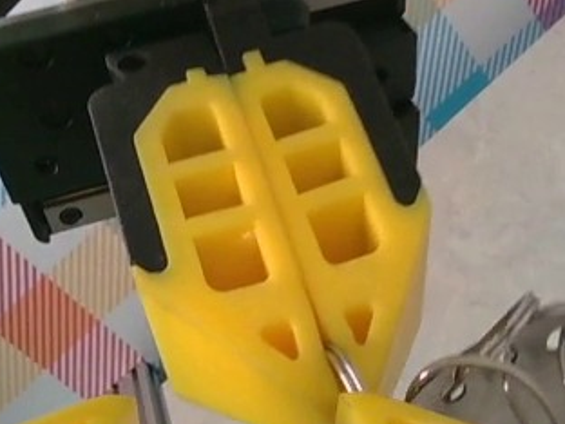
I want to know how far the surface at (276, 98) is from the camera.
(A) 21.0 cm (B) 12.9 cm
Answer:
(B) 12.9 cm
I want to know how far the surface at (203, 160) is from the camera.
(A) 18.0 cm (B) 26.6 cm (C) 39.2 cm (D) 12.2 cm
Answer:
(D) 12.2 cm
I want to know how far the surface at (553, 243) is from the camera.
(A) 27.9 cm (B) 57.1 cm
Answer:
(B) 57.1 cm
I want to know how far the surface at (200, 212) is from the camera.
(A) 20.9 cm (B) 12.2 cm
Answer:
(B) 12.2 cm
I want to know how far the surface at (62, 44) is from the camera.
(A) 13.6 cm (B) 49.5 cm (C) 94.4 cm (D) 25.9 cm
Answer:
(A) 13.6 cm
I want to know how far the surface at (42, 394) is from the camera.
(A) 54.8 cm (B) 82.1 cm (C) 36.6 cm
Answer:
(B) 82.1 cm
